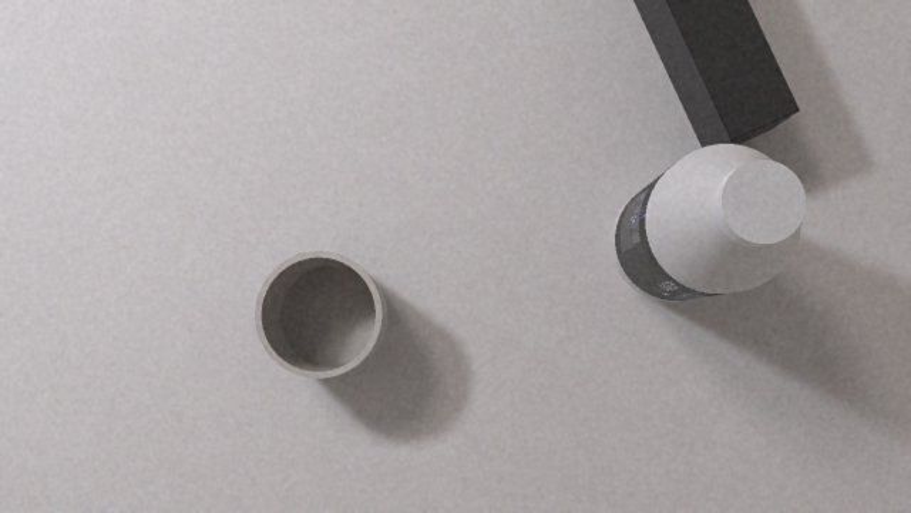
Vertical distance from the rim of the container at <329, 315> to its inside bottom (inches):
2.0
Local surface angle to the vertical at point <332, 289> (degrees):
90
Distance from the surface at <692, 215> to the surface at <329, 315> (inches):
8.2
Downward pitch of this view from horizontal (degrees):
86
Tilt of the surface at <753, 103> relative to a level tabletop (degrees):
0
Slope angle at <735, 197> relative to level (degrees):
0
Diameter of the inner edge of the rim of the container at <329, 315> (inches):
2.1
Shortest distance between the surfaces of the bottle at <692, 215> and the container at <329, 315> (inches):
4.6
